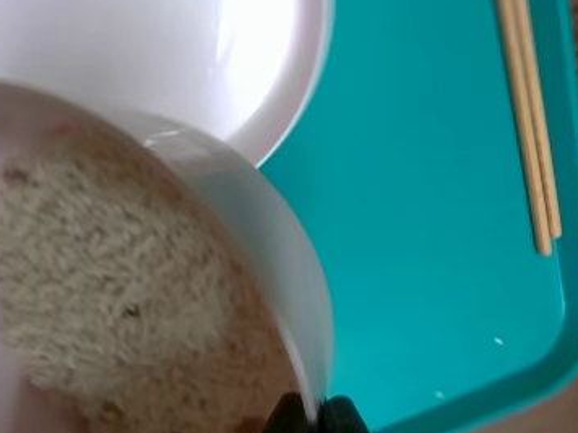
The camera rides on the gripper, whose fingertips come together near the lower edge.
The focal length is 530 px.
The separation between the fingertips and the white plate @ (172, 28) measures 0.185 m.
